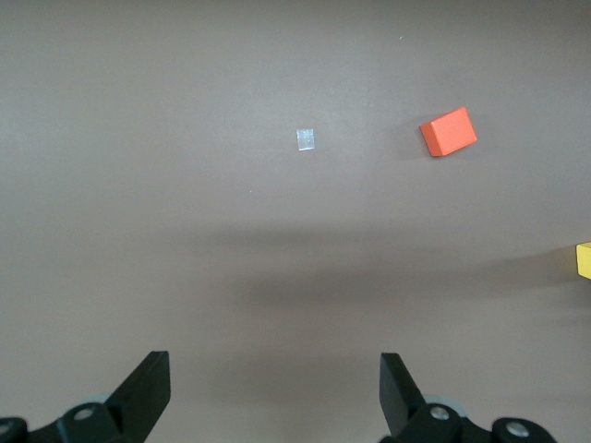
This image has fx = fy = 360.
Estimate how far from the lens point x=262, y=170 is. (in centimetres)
Point x=262, y=170 sits about 53.7 centimetres away.

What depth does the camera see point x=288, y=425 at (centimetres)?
Close to 60.4 centimetres.

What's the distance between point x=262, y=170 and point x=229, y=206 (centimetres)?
About 7.5 centimetres.

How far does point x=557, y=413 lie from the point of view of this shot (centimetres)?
It's 58.9 centimetres away.

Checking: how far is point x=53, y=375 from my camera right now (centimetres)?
Approximately 59.9 centimetres.

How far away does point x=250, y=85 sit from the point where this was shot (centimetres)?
Depth: 51.8 centimetres.

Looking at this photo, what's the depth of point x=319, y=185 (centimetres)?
Looks like 53.9 centimetres.

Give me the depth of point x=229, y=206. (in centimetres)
About 54.7 centimetres from the camera.

